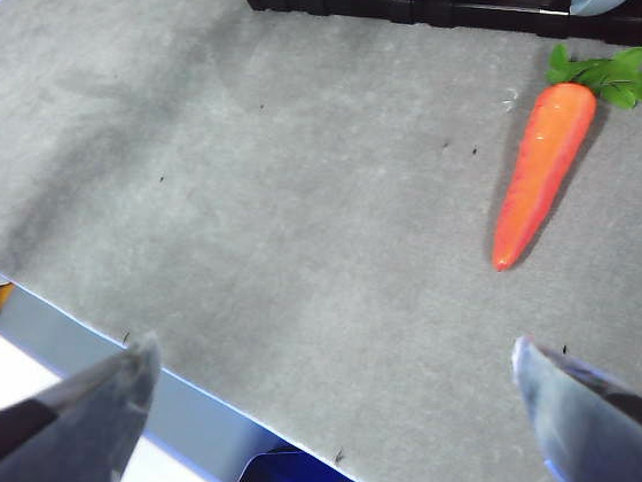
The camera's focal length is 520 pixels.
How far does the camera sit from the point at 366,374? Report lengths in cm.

~36.3 centimetres.

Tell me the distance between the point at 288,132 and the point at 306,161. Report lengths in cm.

~4.1 centimetres.

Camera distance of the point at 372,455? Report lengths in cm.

~33.9 centimetres.

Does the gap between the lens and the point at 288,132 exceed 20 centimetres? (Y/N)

Y.

